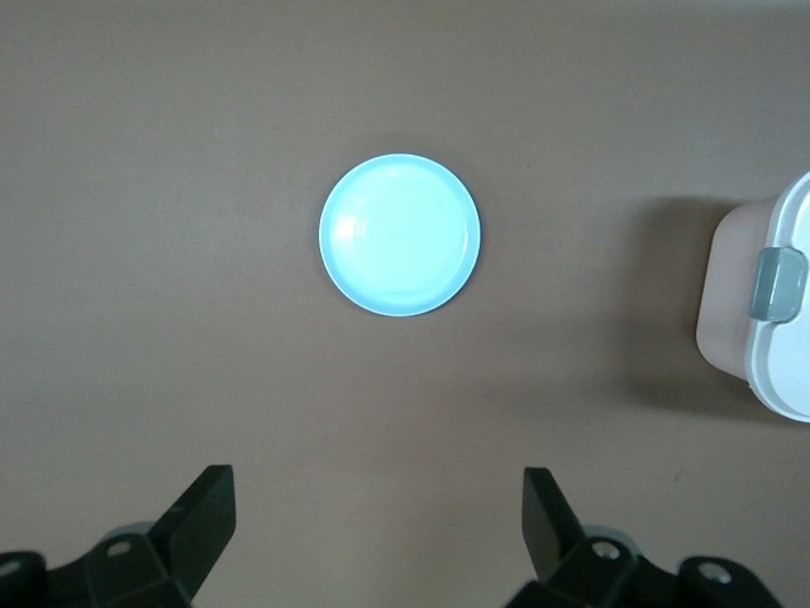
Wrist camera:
### As viewed from the wrist camera, by how much is the light blue plate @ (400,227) above or below the gripper's line, in mm?
up by 122 mm

### How much farther forward along the tool axis is the light blue plate than the fingertips, in mm?
approximately 426 mm

